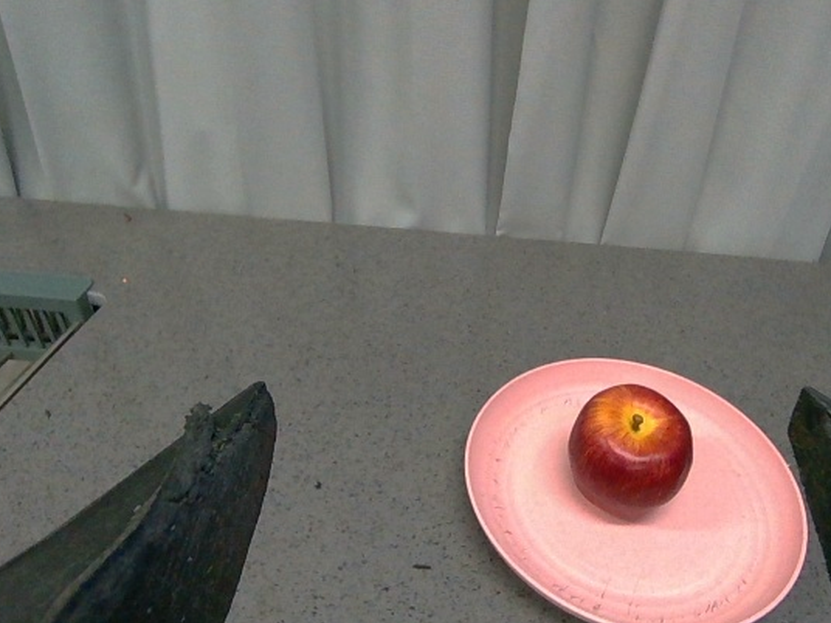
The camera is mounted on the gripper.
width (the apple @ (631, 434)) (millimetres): 75
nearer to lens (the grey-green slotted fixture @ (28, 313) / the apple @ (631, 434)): apple
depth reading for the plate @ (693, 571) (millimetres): 383
